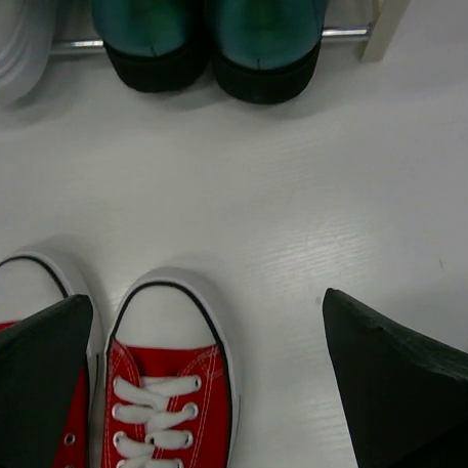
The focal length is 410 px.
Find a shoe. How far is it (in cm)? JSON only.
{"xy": [173, 376], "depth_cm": 24.7}
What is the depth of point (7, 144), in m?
0.328
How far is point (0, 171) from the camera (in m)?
0.325
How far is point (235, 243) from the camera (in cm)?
30.0
